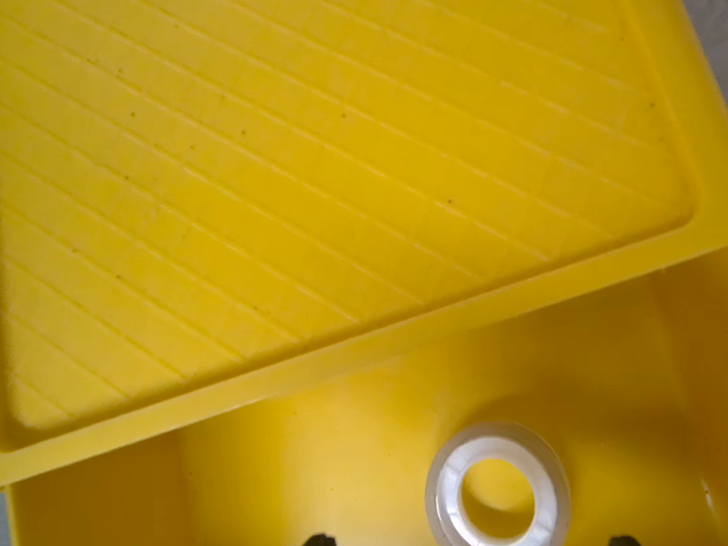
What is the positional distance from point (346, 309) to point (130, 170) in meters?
0.06

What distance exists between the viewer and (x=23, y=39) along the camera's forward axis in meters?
0.14

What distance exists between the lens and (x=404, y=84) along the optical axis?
10.2 centimetres

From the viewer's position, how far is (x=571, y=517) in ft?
0.43

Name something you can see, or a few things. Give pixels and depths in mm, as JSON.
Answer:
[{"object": "pulled-out top drawer", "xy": [296, 457], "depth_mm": 166}]

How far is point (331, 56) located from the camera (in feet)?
0.36

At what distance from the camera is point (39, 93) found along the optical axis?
0.13 metres

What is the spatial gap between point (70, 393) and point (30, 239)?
0.121ft

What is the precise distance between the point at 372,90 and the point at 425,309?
0.05m

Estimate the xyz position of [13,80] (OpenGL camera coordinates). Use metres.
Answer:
(-0.084, 0.044, -0.137)

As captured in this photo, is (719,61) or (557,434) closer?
(557,434)

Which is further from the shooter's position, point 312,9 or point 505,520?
point 505,520

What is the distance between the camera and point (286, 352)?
9.9 centimetres

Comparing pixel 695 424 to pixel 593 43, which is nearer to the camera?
pixel 593 43

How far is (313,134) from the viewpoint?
0.11 meters

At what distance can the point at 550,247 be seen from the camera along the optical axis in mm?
84

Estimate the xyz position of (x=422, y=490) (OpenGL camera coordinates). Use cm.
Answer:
(2.1, -7.1, -14.9)
